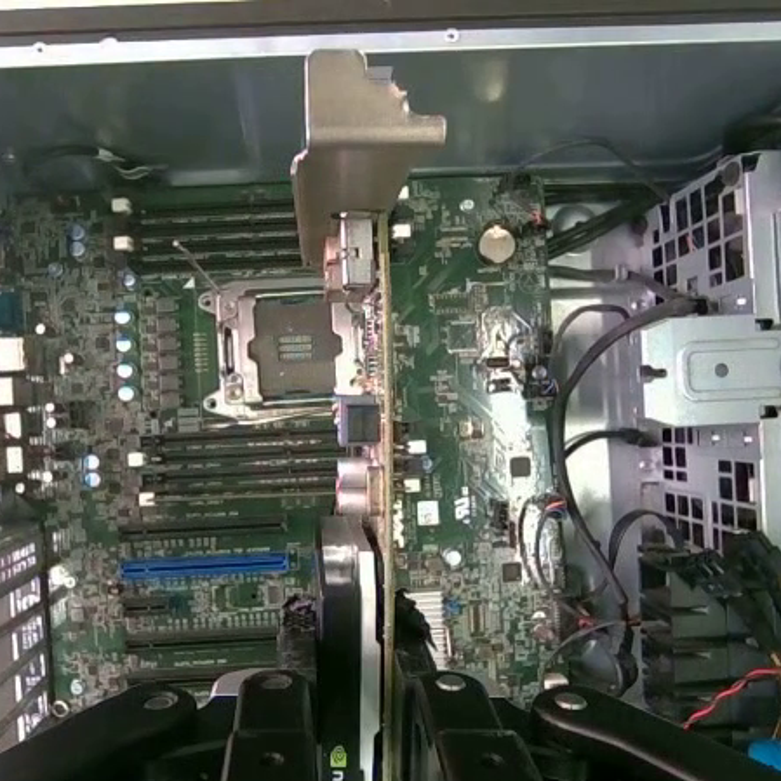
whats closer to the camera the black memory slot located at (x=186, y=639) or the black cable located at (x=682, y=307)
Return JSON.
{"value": "black cable"}
